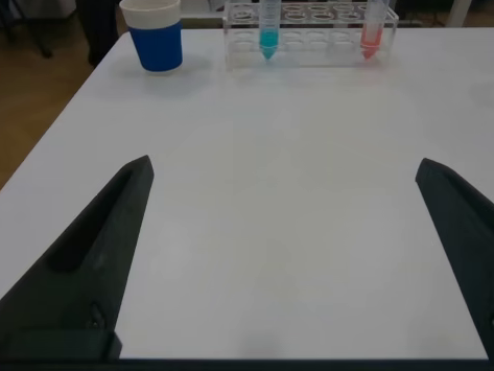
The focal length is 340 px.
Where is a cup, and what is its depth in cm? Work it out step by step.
Pixel: (151, 10)
Opposite edges: (131, 34), (180, 32)
Apparent size = √((180 - 131)² + (34 - 32)²) = 49 px
Real size ≈ 6.3 cm
Distance = focal length · real size / apparent size = 340 · 6.3 / 49 = 43.7 cm
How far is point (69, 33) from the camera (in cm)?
254.1
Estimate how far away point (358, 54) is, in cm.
50.9
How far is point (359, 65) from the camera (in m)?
0.51
